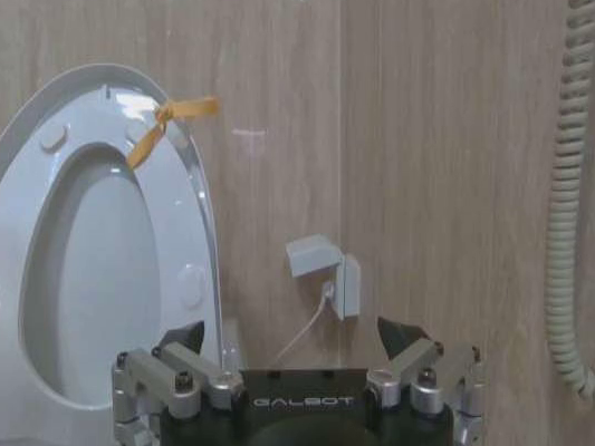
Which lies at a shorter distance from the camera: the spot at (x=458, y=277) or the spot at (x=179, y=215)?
spot at (x=458, y=277)

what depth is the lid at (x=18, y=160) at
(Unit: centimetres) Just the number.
53.9

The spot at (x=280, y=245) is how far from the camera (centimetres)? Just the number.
89.6

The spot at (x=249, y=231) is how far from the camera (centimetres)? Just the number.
88.4

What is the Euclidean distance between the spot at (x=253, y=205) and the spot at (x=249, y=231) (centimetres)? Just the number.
4.9

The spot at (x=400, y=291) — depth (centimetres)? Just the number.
59.8

